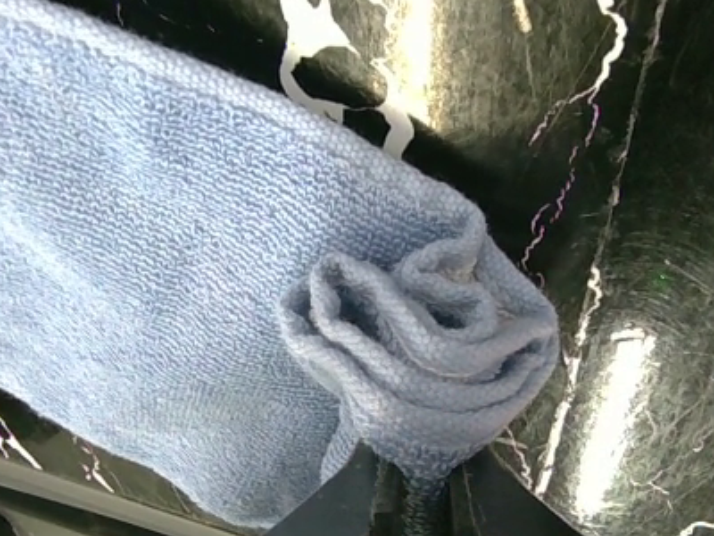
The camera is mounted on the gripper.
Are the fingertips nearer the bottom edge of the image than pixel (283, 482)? no
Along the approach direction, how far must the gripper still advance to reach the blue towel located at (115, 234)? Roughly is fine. about 1 inch
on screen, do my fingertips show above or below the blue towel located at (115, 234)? below
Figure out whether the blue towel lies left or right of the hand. left
